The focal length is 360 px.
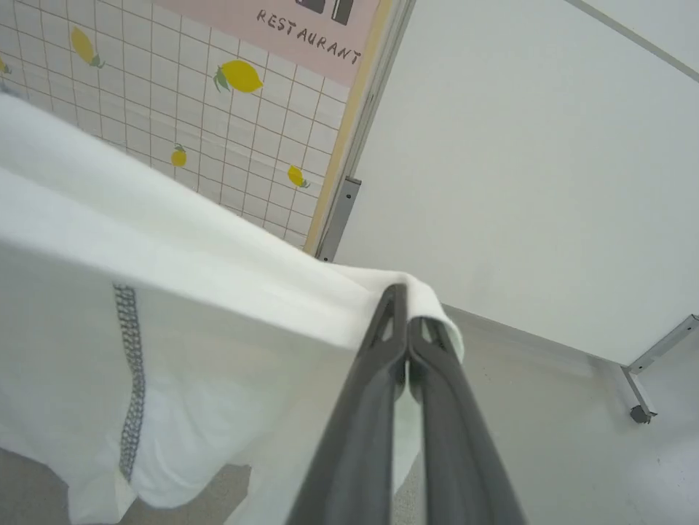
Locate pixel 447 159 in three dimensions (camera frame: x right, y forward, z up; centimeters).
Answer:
(23.6, 84.2, 24.8)

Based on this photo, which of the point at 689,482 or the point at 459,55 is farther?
the point at 689,482

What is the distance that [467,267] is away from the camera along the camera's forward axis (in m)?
1.02

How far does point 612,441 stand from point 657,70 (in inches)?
38.87

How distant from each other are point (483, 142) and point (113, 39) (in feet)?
2.41

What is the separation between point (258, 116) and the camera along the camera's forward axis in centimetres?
67.8

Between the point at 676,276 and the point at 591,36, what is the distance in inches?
28.34

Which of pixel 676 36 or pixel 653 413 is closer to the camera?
pixel 676 36

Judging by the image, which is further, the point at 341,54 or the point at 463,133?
the point at 463,133

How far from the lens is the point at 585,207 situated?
84.6 centimetres

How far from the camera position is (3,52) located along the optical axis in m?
0.67

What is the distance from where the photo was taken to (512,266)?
3.231ft

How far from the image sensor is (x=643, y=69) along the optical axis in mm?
644

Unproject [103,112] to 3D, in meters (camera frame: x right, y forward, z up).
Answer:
(-0.460, 0.717, 0.281)

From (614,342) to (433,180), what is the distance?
0.84m

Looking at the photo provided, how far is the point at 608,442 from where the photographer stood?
0.96m

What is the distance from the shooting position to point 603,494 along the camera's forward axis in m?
0.84

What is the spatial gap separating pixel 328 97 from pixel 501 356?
946mm

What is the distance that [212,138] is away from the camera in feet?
2.35

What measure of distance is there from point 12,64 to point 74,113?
0.12m

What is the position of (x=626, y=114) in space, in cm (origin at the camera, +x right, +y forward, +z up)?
(59.8, 70.1, 32.1)
